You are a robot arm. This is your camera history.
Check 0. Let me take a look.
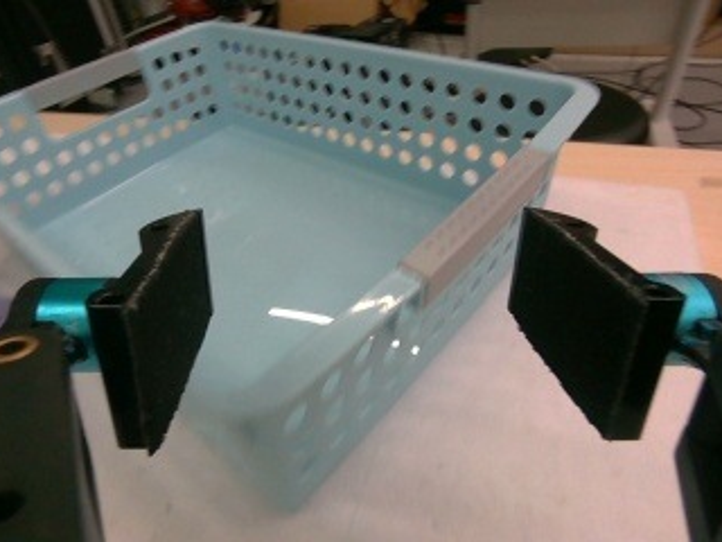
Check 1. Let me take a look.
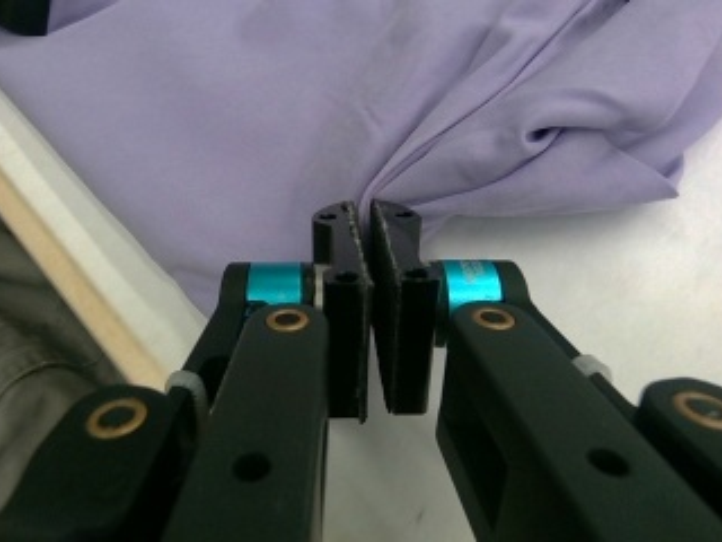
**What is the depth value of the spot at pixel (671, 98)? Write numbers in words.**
eleven centimetres

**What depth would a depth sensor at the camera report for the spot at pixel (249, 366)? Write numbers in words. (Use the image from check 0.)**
twenty-two centimetres

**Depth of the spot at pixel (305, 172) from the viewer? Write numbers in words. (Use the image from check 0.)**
thirty-four centimetres

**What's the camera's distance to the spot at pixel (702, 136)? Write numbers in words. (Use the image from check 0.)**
one hundred sixty centimetres

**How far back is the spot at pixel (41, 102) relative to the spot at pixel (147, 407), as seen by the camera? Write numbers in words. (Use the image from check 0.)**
twenty-two centimetres

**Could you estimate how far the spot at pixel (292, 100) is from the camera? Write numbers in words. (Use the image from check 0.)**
thirty-five centimetres

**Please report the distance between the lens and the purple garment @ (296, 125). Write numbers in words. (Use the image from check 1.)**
thirteen centimetres

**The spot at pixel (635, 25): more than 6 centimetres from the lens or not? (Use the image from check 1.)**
yes

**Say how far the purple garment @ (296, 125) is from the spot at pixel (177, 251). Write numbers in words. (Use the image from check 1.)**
four centimetres

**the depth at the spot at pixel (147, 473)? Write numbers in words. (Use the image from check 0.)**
eighteen centimetres

